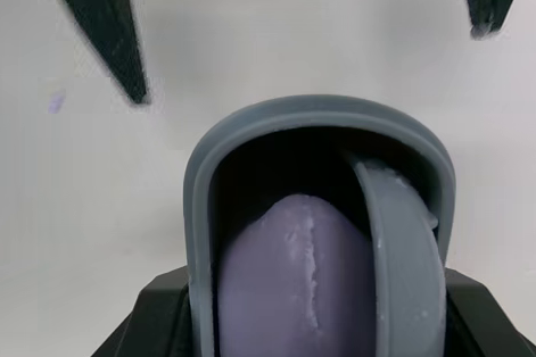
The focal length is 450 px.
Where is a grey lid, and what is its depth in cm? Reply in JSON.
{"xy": [411, 302], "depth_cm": 5.9}
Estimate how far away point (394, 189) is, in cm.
6.2
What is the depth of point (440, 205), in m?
0.073
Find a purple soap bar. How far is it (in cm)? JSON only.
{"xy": [297, 272], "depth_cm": 5.9}
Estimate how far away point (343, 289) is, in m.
0.059
